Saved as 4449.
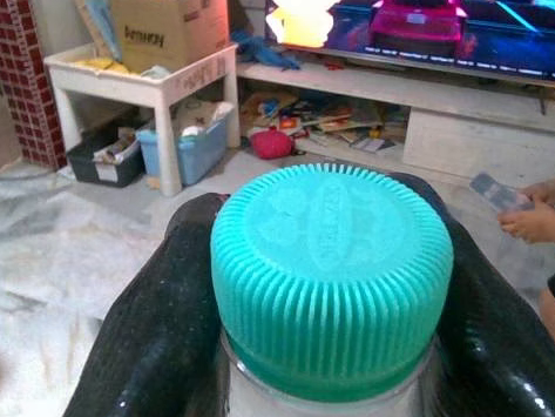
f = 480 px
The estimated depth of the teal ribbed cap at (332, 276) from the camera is 59mm.
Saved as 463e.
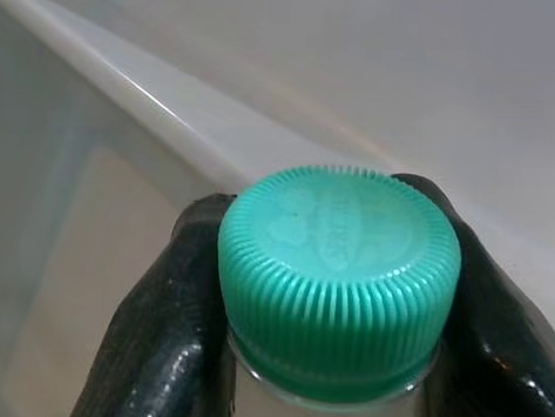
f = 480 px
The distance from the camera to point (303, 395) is 63mm.
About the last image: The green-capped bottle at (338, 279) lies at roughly 59mm from the camera.
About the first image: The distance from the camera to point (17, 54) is 1458mm.
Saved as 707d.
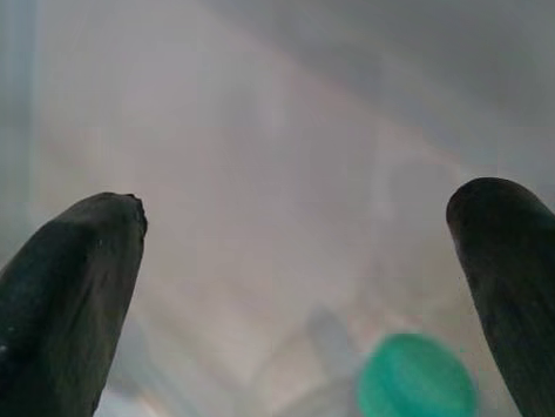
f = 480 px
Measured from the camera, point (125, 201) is 91mm away.
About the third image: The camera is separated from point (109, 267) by 78mm.
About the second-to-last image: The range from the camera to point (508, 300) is 63mm.
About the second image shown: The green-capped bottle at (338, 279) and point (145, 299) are 26mm apart.
